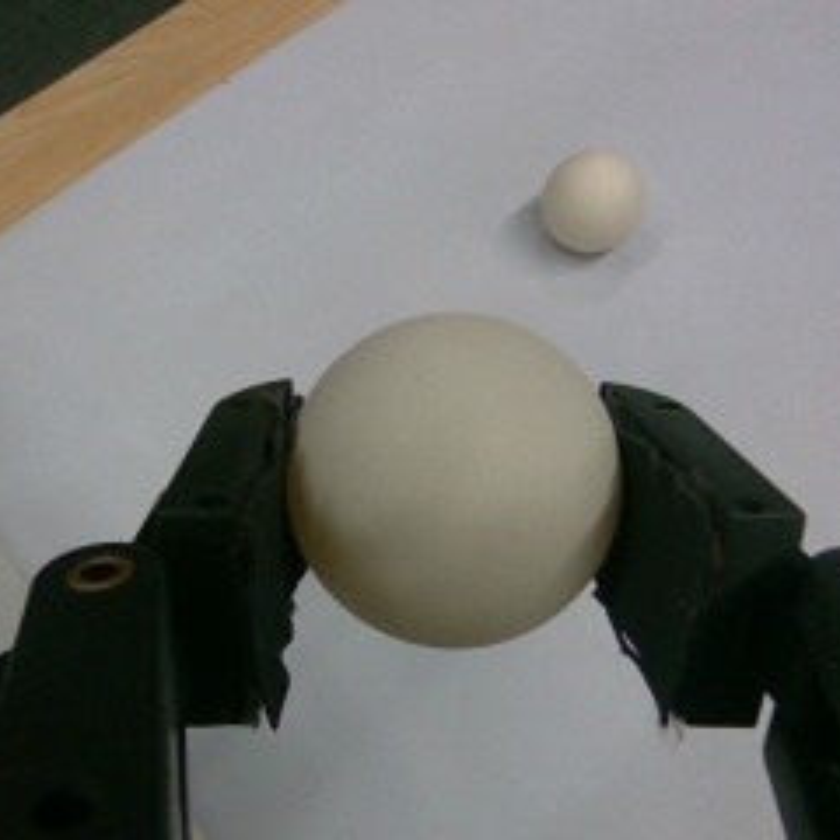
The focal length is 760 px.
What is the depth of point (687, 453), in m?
0.084
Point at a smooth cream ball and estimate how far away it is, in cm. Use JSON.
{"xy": [460, 498], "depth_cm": 8.0}
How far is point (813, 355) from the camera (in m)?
0.290
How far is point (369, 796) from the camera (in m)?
0.233
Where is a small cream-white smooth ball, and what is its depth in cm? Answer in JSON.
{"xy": [593, 201], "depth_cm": 29.0}
